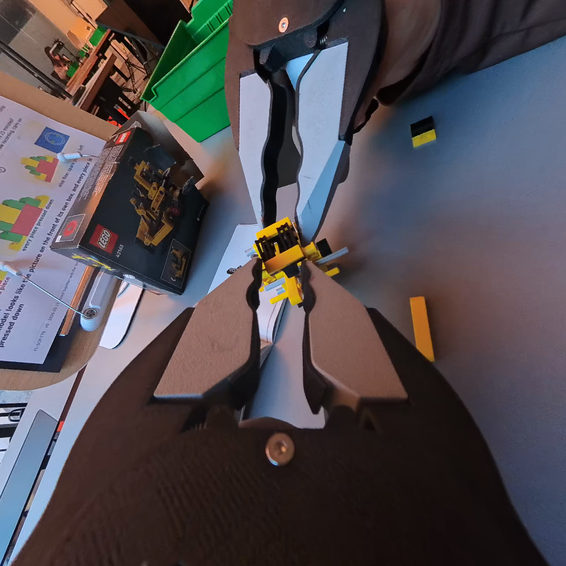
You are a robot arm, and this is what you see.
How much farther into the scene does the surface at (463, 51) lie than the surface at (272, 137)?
1.1 inches.
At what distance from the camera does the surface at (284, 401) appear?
7.1 inches.
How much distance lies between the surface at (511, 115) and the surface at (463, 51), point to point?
Around 2.4 inches.
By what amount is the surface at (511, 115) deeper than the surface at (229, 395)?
Something like 3.9 inches.
